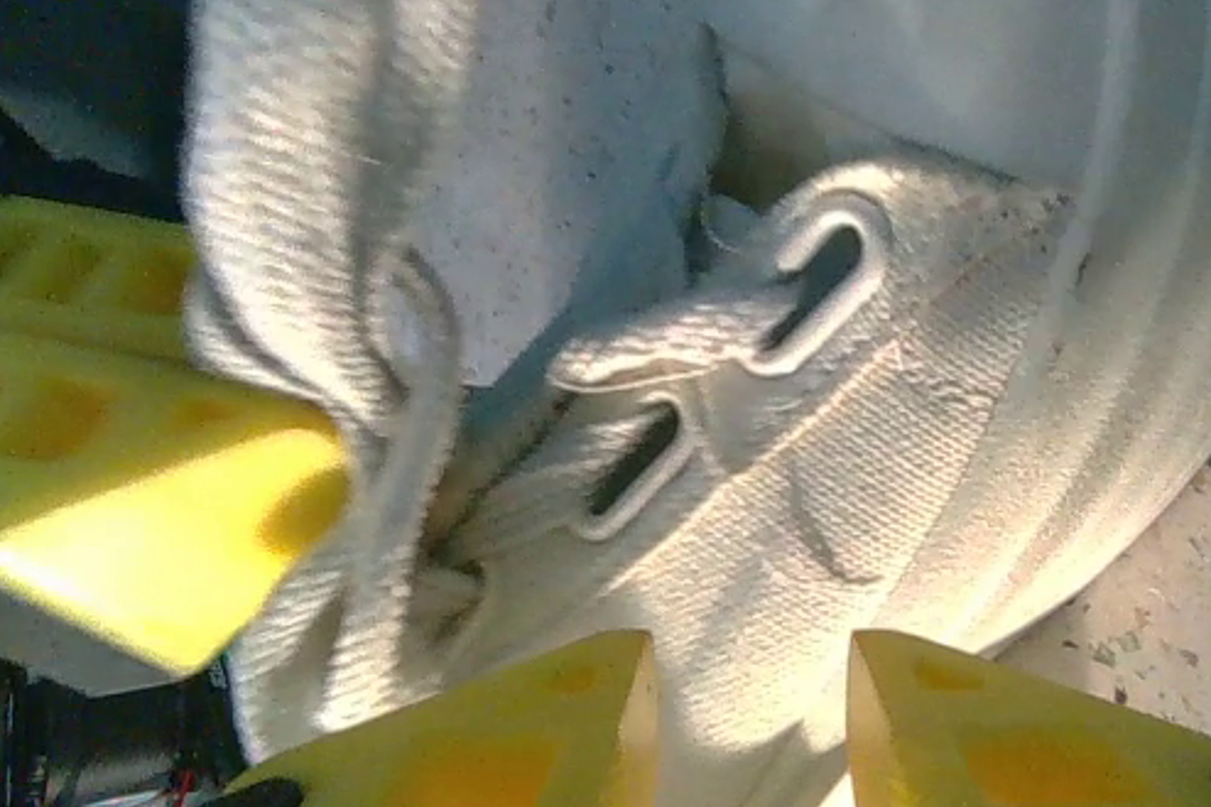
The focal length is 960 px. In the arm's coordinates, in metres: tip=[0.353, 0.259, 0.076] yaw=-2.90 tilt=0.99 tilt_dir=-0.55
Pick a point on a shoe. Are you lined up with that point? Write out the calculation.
Shoe: pixel (1045, 18)
Going straight down, the gripper lands at: (1025, 625)
Error right in the image ≈ 0.029 m
Error up in the image ≈ 0.063 m
Image right, in the arm's axes = (cos(yaw), sin(yaw)) = (cos(-2.90), sin(-2.90)) = (-0.971, -0.239)
Image up, in the arm's axes = (-sin(yaw), cos(yaw)) = (0.239, -0.971)
Move = error right * image right + error up * image up = 0.029 * (-0.971, -0.239) + 0.063 * (0.239, -0.971) = (-0.013, -0.068) m
Goal = tip + move = (0.353, 0.259) + (-0.013, -0.068) = (0.340, 0.191) m
Length of the move = sqrt((-0.013)^2 + (-0.068)^2) = 0.069 m
Lined up (within 0.02 m)? 0.069 >= 0.02, so no
